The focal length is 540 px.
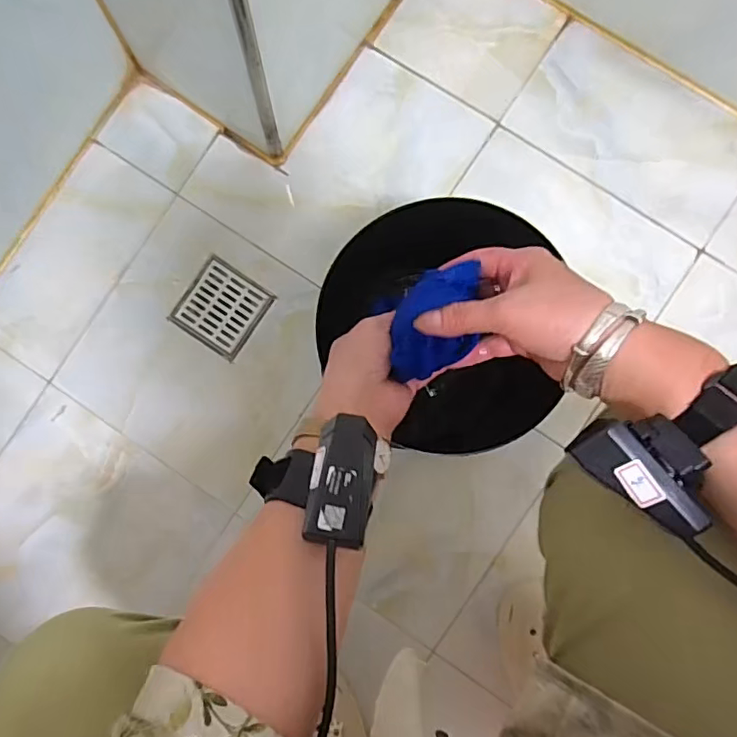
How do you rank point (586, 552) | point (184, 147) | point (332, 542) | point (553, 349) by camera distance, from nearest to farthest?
point (332, 542) < point (553, 349) < point (586, 552) < point (184, 147)

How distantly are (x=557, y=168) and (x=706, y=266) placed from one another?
8.97 inches

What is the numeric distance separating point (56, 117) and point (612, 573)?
74.1cm

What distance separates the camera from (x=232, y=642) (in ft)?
0.840

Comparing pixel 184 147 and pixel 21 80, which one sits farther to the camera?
pixel 184 147

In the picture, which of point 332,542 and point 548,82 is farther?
point 548,82

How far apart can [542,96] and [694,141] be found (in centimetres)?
20.5

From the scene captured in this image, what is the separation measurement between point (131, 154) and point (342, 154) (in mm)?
282

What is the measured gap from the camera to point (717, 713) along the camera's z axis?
32.3cm

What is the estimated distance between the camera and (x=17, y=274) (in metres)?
0.687

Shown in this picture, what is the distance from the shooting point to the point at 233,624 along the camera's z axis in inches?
10.25

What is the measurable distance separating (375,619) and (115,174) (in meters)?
0.666

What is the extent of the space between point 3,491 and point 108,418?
162mm

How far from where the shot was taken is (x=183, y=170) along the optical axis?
0.721 metres

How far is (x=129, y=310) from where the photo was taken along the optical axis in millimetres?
689

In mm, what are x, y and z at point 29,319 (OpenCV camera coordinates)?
(-457, -65, 689)

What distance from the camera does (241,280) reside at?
0.711m

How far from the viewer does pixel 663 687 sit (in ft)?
1.106

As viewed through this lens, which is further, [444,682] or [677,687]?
[444,682]

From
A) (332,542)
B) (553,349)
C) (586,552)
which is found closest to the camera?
(332,542)

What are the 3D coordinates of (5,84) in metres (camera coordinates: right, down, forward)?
(-0.385, -0.299, 0.553)

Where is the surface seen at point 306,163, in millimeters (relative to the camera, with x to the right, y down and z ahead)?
(-86, -270, 729)

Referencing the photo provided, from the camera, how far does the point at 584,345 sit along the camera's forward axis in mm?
320
